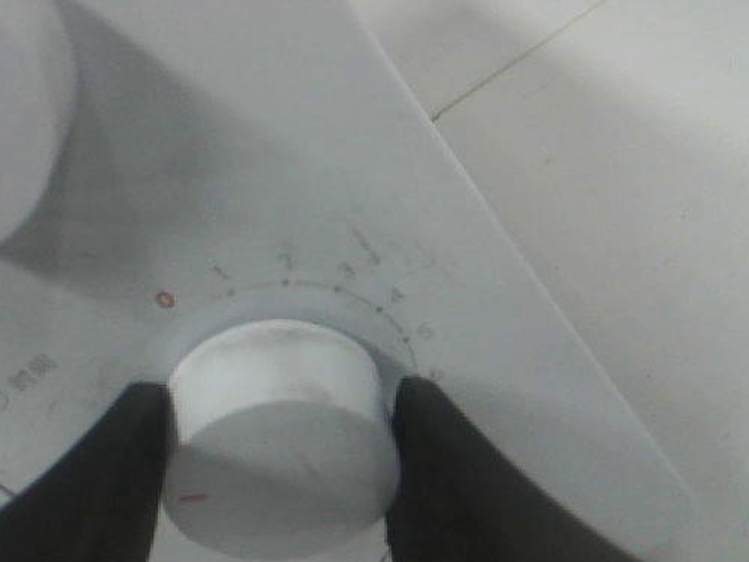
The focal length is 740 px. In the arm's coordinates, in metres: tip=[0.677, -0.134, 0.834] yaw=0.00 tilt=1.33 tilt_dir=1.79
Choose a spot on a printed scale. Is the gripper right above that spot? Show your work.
Printed scale: pixel (291, 272)
Where the gripper would land: (277, 436)
Gap right in the picture ≈ 0.018 m
Gap up in the picture ≈ 0.010 m
Picture right, in the arm's axes = (cos(yaw), sin(yaw)) = (cos(0.00), sin(0.00)) = (1.000, 0.000)
Picture up, in the arm's axes = (-sin(yaw), cos(yaw)) = (0.000, 1.000)
Move = gap right × picture right + gap up × picture up = 0.018 × (1.000, 0.000) + 0.010 × (0.000, 1.000) = (0.018, 0.010) m
Goal = tip + move = (0.677, -0.134) + (0.018, 0.010) = (0.695, -0.124) m
Distance to move = √(0.018² + 0.010²) = 0.021 m
Lined up (within 0.02 m)? 0.021 ≥ 0.02, so no
